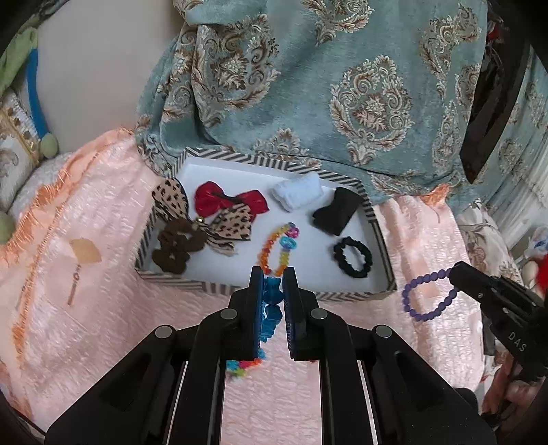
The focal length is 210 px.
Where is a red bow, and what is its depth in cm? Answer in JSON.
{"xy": [210, 198], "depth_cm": 28.9}
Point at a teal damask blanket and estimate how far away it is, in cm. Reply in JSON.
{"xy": [362, 90], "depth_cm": 34.4}
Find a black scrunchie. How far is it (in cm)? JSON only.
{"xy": [347, 241], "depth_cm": 30.8}
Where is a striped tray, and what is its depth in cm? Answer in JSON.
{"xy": [252, 164], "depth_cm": 35.7}
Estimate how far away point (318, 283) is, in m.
0.267
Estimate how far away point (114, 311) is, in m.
0.164
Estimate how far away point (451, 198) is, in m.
0.489
